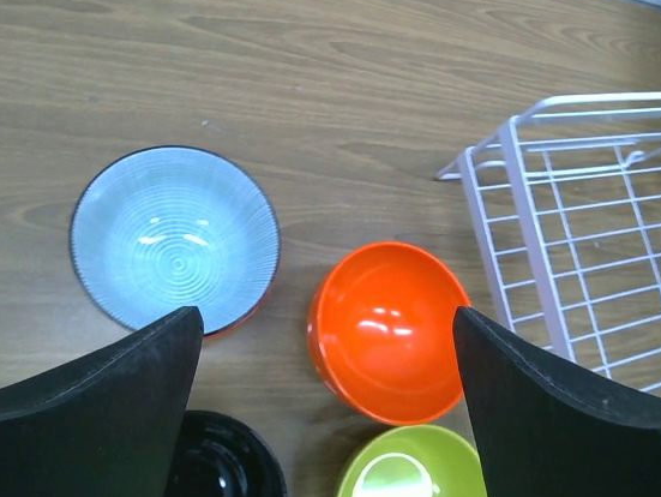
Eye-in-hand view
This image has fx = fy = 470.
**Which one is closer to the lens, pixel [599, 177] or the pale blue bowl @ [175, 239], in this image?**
The closer one is the pale blue bowl @ [175, 239].

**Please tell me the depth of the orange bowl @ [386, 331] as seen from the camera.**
Estimated at 319 mm.

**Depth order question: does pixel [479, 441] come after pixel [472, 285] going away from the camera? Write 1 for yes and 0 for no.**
0

